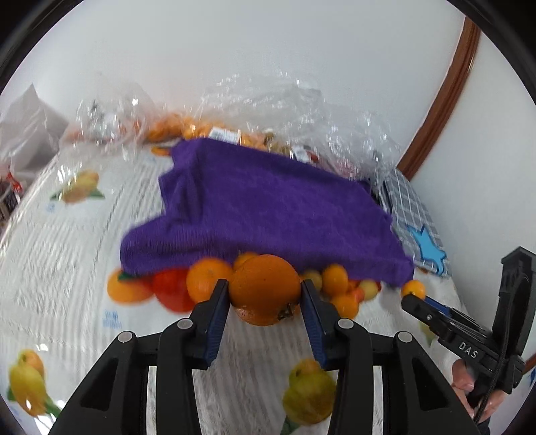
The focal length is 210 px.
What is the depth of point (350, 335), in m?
0.067
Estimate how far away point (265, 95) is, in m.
0.363
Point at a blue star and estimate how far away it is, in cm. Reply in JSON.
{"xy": [430, 253], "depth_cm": 35.3}
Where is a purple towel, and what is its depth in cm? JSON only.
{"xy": [231, 200], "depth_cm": 26.3}
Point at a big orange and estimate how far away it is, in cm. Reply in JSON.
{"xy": [263, 287], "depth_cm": 10.3}
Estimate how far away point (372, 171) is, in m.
0.416
